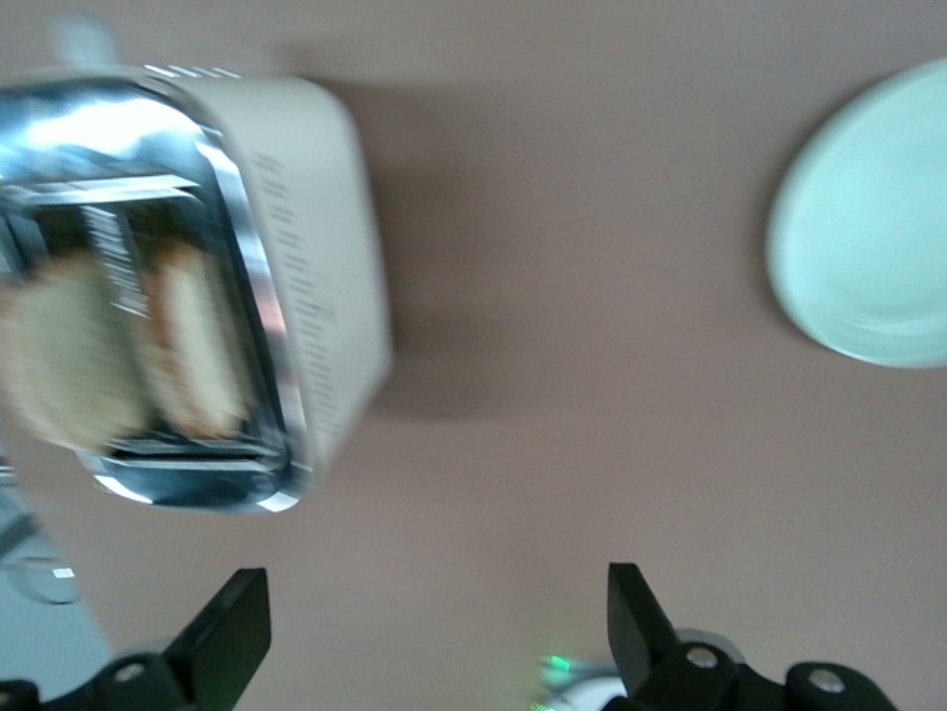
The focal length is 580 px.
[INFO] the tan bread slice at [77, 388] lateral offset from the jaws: 0.200m to the left
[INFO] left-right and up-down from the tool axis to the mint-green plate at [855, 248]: 0.273m to the right / 0.120m up
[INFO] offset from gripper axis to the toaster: 0.101m to the left / 0.145m up
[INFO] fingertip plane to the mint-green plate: 0.244m
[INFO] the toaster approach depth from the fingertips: 0.116m
